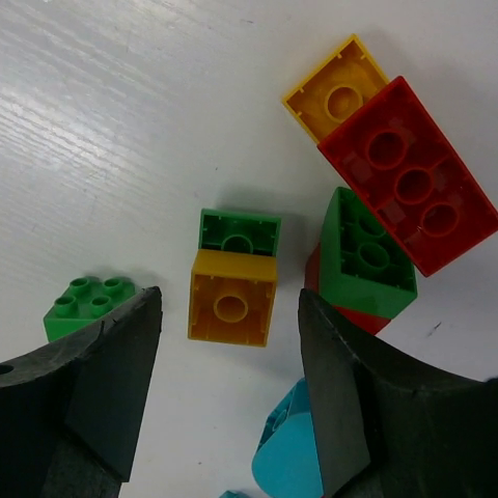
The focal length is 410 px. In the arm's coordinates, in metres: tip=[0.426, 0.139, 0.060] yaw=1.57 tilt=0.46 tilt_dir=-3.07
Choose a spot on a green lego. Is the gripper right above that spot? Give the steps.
Green lego: pixel (230, 232)
Spot straight below the gripper: (228, 291)
Gap right in the picture ≈ 0.000 m
Gap up in the picture ≈ 0.016 m
Picture right, in the arm's axes = (cos(yaw), sin(yaw)) = (cos(1.57), sin(1.57)) = (0.001, 1.000)
Picture up, in the arm's axes = (-sin(yaw), cos(yaw)) = (-1.000, 0.001)
Move = gap right * picture right + gap up * picture up = 0.000 * (0.001, 1.000) + 0.016 * (-1.000, 0.001) = (-0.016, 0.000) m
New position = tip + move = (0.426, 0.139) + (-0.016, 0.000) = (0.410, 0.139) m
Distance to move = sqrt((-0.016)^2 + 0.000^2) = 0.016 m
Lined up (within 0.02 m)? 0.016 < 0.02, so yes
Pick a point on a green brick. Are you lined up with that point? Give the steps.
Green brick: pixel (366, 272)
Spot straight below the gripper: (228, 291)
Gap right in the picture ≈ 0.052 m
Gap up in the picture ≈ 0.006 m
Picture right, in the arm's axes = (cos(yaw), sin(yaw)) = (cos(1.57), sin(1.57)) = (0.001, 1.000)
Picture up, in the arm's axes = (-sin(yaw), cos(yaw)) = (-1.000, 0.001)
Move = gap right * picture right + gap up * picture up = 0.052 * (0.001, 1.000) + 0.006 * (-1.000, 0.001) = (-0.006, 0.052) m
New position = tip + move = (0.426, 0.139) + (-0.006, 0.052) = (0.420, 0.191) m
Distance to move = sqrt((-0.006)^2 + 0.052^2) = 0.052 m
Lined up (within 0.02 m)? 0.052 >= 0.02, so no
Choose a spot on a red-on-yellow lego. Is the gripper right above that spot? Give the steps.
Red-on-yellow lego: pixel (349, 78)
Spot straight below the gripper: (228, 291)
Gap right in the picture ≈ 0.041 m
Gap up in the picture ≈ 0.074 m
Picture right, in the arm's axes = (cos(yaw), sin(yaw)) = (cos(1.57), sin(1.57)) = (0.001, 1.000)
Picture up, in the arm's axes = (-sin(yaw), cos(yaw)) = (-1.000, 0.001)
Move = gap right * picture right + gap up * picture up = 0.041 * (0.001, 1.000) + 0.074 * (-1.000, 0.001) = (-0.074, 0.041) m
New position = tip + move = (0.426, 0.139) + (-0.074, 0.041) = (0.352, 0.180) m
Distance to move = sqrt((-0.074)^2 + 0.041^2) = 0.085 m
Lined up (within 0.02 m)? 0.085 >= 0.02, so no
